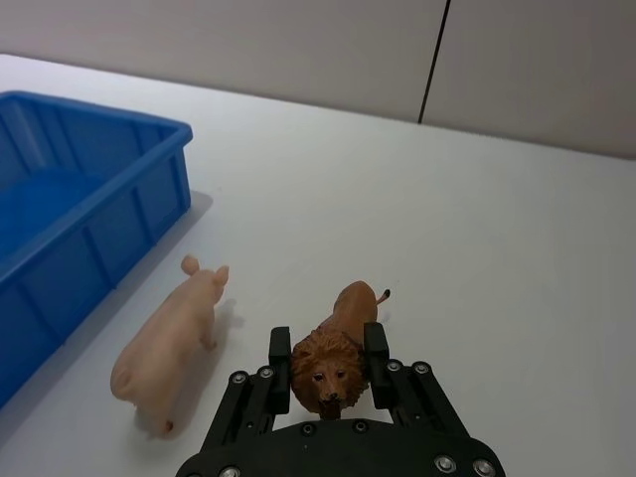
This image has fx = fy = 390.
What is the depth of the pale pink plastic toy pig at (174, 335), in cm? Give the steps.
Physical span: about 8.2 cm
Opposite edges: (137, 408), (209, 271)
Span in the image = sqrt((209 - 137)^2 + (408 - 271)^2) = 155 px
Distance from the camera = focal length * physical span / span in the image = 390 * 8.2 / 155 = 20.6 cm
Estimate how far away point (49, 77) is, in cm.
53.6
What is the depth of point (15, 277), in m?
0.185
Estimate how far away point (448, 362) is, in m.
0.245
